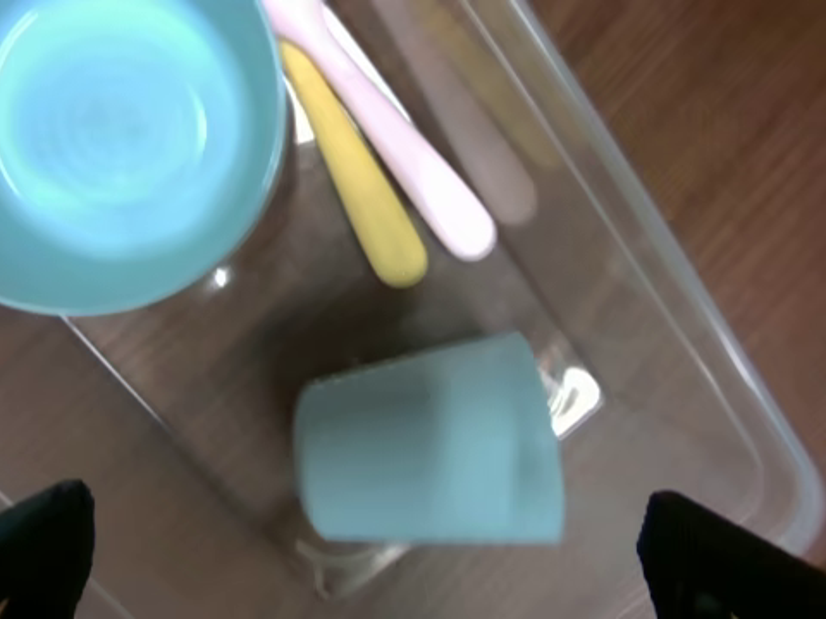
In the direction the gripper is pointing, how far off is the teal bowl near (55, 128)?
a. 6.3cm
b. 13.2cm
b
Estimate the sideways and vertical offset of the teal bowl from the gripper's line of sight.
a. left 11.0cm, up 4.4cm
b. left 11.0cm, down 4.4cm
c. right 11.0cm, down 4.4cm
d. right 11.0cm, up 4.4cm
a
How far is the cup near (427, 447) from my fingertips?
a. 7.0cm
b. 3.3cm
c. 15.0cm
a
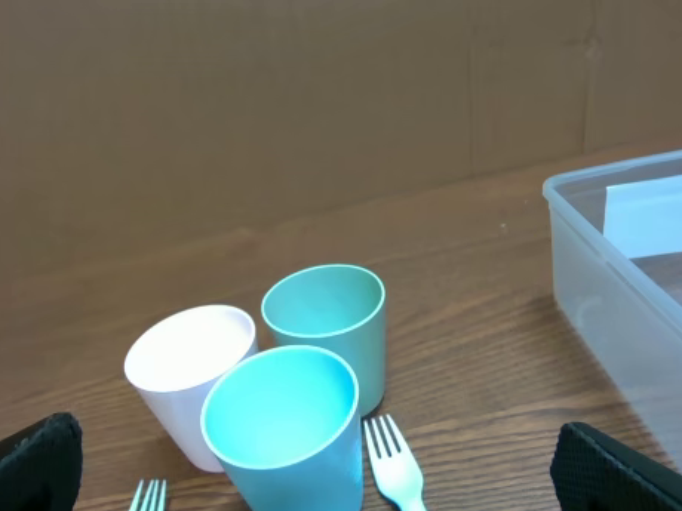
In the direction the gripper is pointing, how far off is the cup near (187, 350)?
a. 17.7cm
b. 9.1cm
a
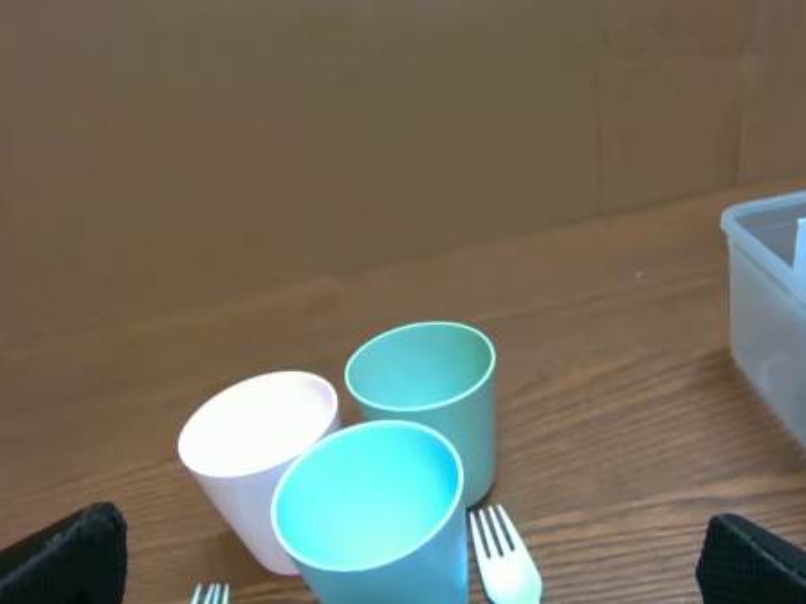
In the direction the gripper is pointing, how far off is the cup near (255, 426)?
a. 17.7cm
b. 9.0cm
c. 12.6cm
a
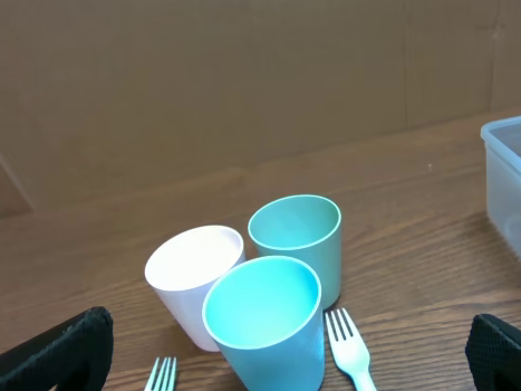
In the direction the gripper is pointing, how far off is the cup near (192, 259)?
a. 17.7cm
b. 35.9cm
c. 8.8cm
a
